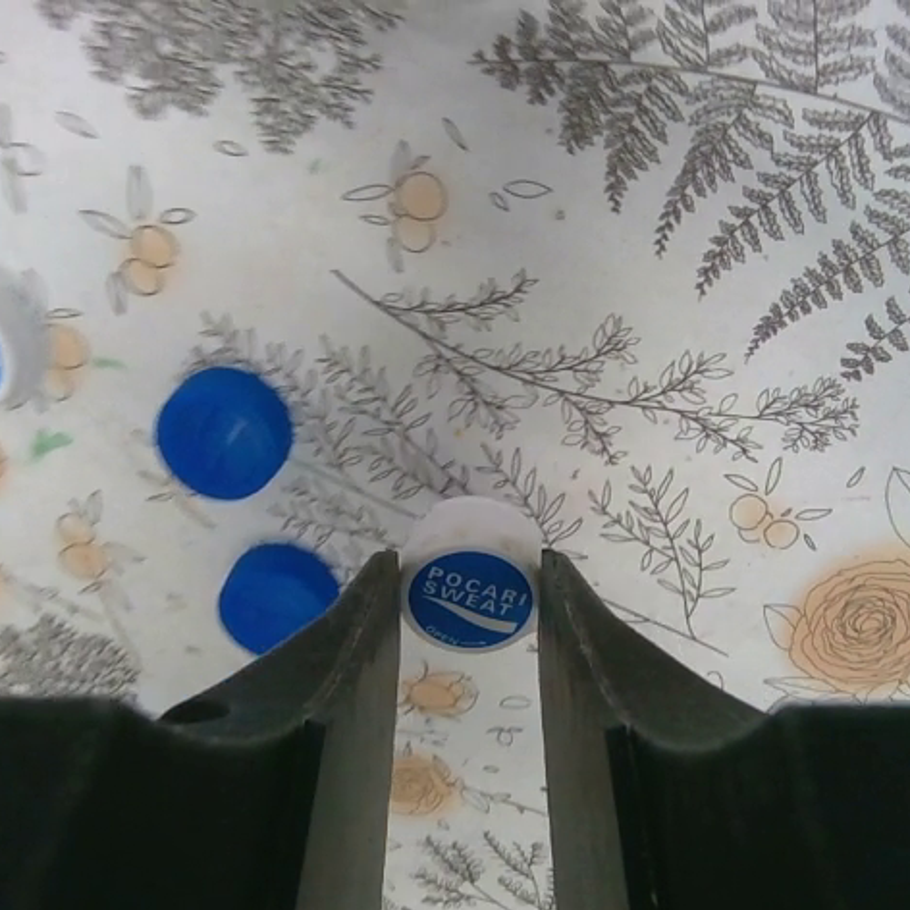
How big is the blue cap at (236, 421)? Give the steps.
True size ≈ 3.1 cm
Opposite edges: (178, 479), (270, 388)
Apparent size = √((270 - 178)² + (479 - 388)²) = 129 px
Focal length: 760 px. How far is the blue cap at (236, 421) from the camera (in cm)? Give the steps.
Depth = focal length × true size / apparent size = 760 × 3.1 / 129 = 18.3 cm
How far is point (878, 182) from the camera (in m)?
0.15
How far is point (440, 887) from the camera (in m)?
0.25
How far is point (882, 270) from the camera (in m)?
0.16
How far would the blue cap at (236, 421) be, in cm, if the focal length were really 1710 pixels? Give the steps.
Depth = focal length × true size / apparent size = 1710 × 3.1 / 129 = 41.1 cm
